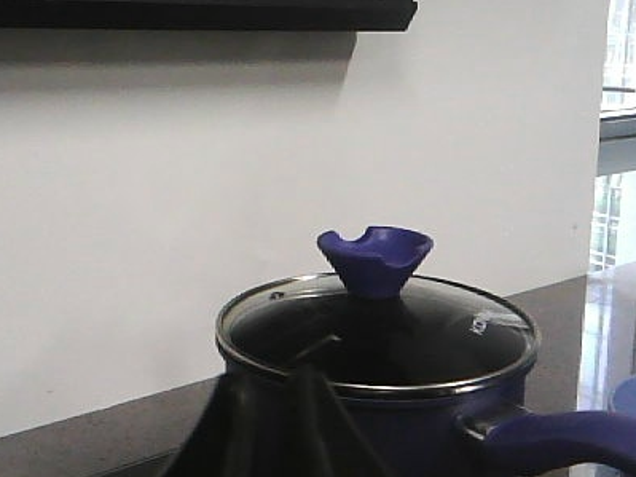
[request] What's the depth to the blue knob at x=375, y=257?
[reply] about 39.0 cm
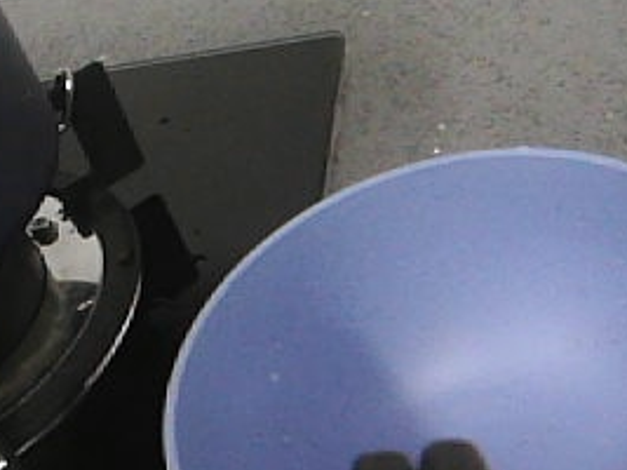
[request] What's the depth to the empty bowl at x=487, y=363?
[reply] about 35.0 cm
